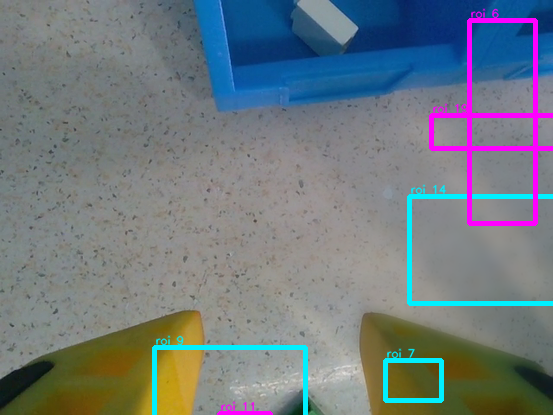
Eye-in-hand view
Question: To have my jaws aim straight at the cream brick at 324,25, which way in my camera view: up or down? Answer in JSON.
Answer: {"answer": "up"}

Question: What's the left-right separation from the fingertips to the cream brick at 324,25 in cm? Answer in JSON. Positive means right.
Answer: {"right_cm": 2.5}

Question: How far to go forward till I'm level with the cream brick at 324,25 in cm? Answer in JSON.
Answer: {"answer_cm": 16.7}

